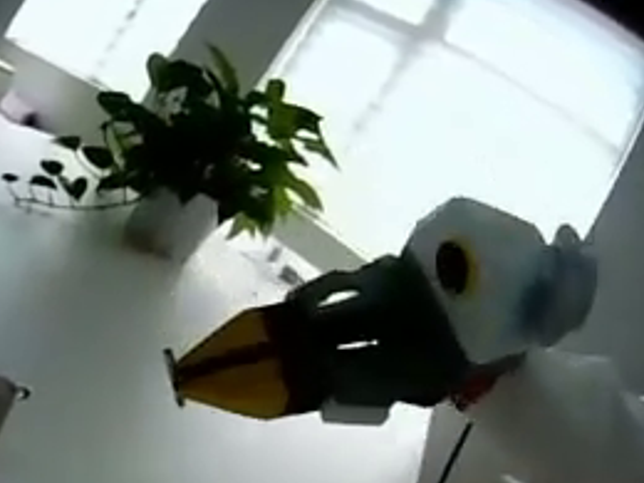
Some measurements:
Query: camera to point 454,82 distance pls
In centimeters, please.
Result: About 261.7cm.
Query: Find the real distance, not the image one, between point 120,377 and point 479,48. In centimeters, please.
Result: About 268.7cm.
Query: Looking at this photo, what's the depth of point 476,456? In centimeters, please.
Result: About 225.3cm.
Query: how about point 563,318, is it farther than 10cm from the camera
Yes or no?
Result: Yes.
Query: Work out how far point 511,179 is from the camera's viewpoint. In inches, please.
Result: About 97.7in.
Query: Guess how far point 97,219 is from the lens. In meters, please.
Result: About 0.821m.
